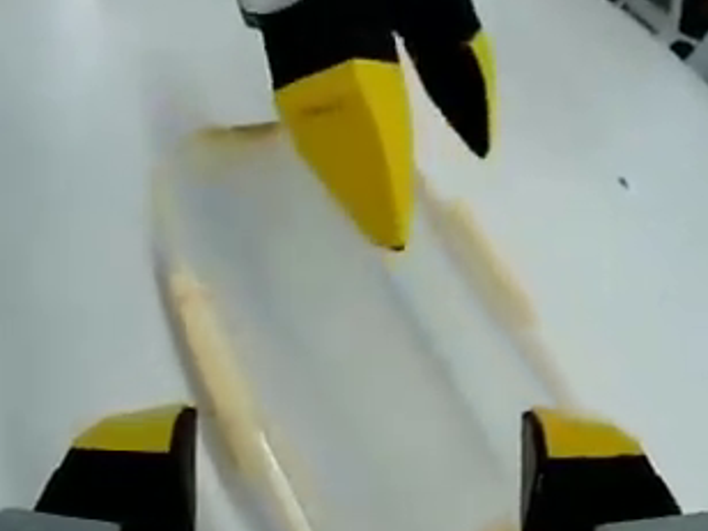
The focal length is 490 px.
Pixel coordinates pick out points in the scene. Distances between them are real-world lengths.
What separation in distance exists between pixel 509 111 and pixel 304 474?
335mm

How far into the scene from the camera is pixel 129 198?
238 mm

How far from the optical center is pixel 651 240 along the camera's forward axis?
13.45 inches

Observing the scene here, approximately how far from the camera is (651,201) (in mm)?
375

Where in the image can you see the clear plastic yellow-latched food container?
(334,366)

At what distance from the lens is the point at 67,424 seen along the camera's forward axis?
167 mm

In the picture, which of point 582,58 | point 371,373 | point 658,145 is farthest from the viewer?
point 582,58

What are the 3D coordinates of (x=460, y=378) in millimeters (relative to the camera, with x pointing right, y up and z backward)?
(52, -56, -231)

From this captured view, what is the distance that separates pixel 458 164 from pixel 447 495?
218mm

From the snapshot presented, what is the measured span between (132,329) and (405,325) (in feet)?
0.425

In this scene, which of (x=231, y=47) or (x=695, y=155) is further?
(x=695, y=155)

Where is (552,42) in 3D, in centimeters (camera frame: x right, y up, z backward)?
(25.5, 27.6, -53.5)

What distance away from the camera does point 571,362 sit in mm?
251

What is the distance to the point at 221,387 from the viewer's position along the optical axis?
13.3 centimetres

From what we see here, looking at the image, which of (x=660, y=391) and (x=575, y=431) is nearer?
(x=575, y=431)

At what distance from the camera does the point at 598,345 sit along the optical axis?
0.263 meters

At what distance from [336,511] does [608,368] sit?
175 mm

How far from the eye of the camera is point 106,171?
0.797 feet
